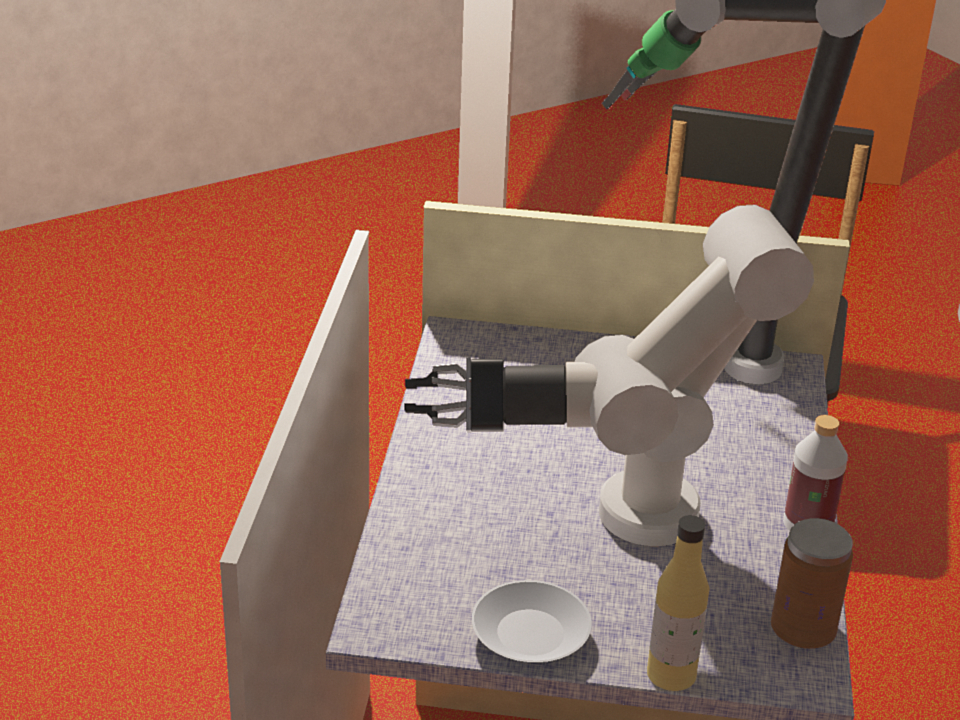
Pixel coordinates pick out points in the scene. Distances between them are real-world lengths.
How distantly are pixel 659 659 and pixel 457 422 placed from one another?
37.2cm

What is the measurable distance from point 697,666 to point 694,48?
2.902ft

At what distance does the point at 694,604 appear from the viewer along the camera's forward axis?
6.056 ft

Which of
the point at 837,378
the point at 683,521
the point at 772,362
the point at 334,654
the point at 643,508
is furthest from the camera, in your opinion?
the point at 837,378

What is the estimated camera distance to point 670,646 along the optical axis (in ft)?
6.174

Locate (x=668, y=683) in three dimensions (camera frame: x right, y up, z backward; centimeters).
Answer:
(22.4, -38.4, -191.3)

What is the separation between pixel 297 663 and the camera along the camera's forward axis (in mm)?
2328

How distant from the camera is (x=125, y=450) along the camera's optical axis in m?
3.737

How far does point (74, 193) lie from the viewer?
465.1 cm

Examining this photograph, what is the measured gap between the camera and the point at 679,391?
2.031m

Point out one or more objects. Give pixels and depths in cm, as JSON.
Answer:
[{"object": "plate", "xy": [531, 621], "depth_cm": 200.5}, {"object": "jar", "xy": [812, 583], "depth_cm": 192.4}]

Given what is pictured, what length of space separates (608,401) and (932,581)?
5.877 feet

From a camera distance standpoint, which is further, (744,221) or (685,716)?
(685,716)

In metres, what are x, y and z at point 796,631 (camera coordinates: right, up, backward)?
(0.387, -0.332, -1.970)

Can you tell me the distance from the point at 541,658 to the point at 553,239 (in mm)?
789

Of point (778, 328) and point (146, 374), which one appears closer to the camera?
point (778, 328)

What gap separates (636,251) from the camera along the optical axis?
2497 millimetres

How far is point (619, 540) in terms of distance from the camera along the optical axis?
2.150 meters
